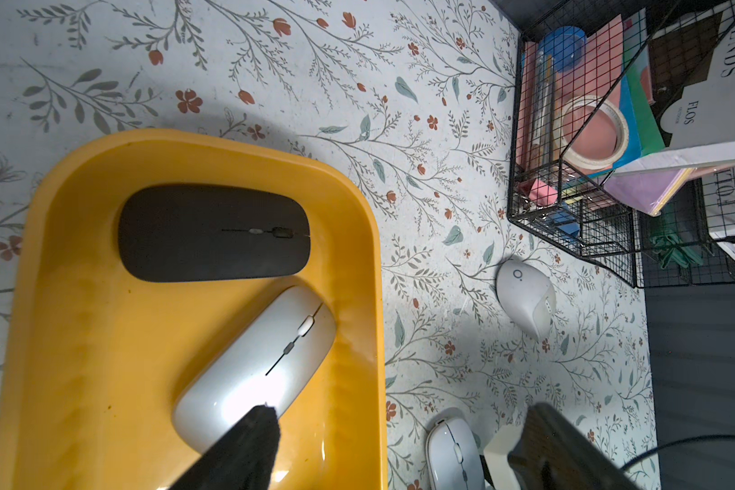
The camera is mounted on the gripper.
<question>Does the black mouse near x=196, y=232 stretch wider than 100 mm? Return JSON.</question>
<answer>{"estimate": false}</answer>
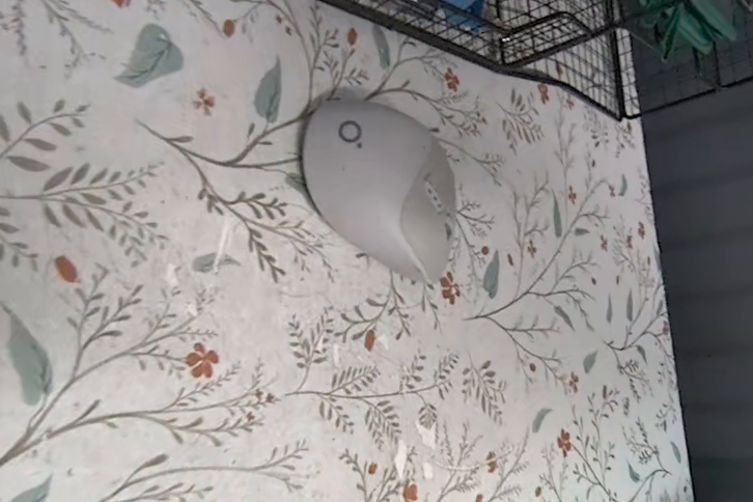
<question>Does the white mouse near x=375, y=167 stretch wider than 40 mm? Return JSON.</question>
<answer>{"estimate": true}</answer>
